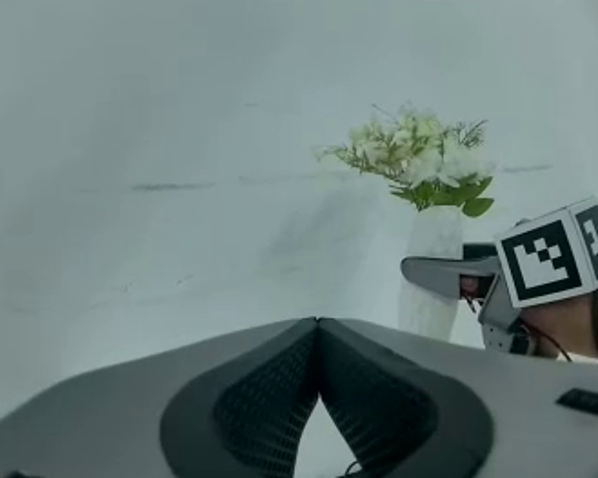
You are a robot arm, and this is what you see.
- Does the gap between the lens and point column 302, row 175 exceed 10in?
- yes
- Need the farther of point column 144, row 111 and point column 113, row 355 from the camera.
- point column 113, row 355
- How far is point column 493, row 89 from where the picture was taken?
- 19.1in
